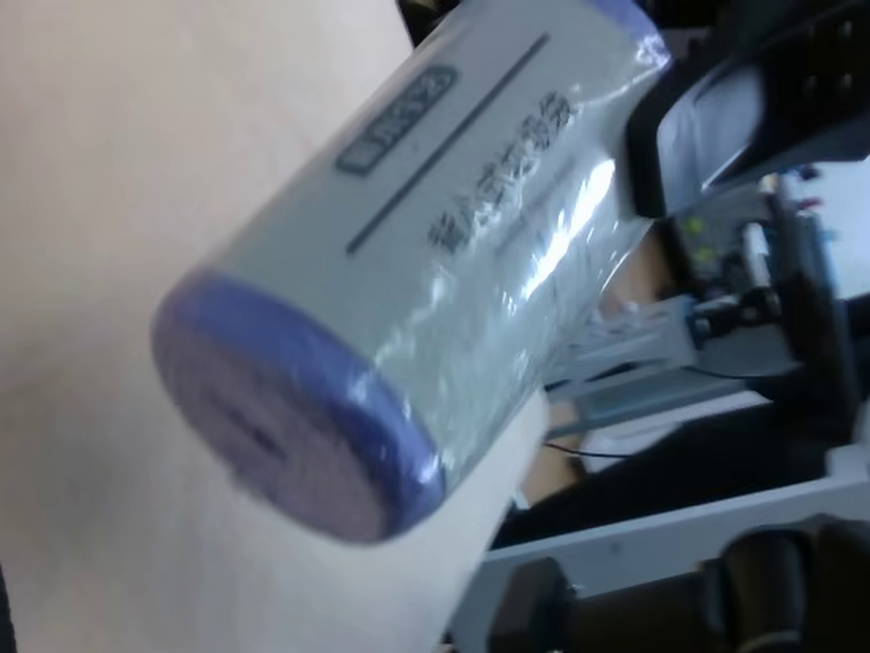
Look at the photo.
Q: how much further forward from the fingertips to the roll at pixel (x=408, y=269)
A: About 6.7 cm.
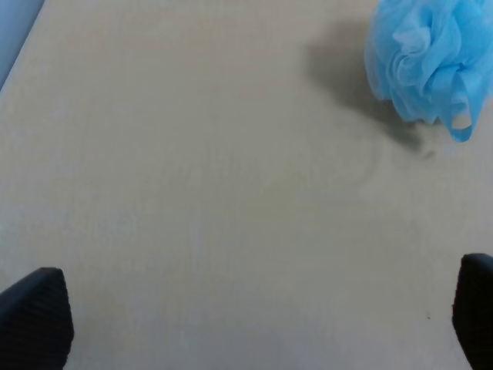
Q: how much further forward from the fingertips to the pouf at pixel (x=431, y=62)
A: About 30.0 cm.
